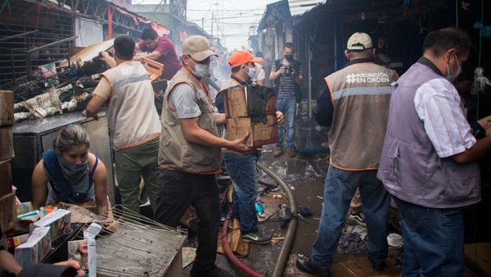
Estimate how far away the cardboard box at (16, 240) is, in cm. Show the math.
Opposite edges: (7, 242), (29, 236)
Actual size ≈ 12.7 cm
Size in pixels = √((29 − 7)² + (242 − 236)²) = 23 px
Focal length ≈ 330 px
Depth = focal length × actual size / size in pixels = 330 × 12.7 / 23 = 182.2 cm
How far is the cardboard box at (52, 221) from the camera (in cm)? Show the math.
Opposite edges: (31, 231), (66, 209)
Actual size ≈ 26.6 cm
Size in pixels = √((66 − 31)² + (231 − 209)²) = 41 px
Depth = focal length × actual size / size in pixels = 330 × 26.6 / 41 = 214.1 cm
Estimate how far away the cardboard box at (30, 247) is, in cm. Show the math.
Opposite edges: (17, 259), (49, 227)
Actual size ≈ 25.2 cm
Size in pixels = √((49 − 17)² + (259 − 227)²) = 45 px
Depth = focal length × actual size / size in pixels = 330 × 25.2 / 45 = 184.8 cm
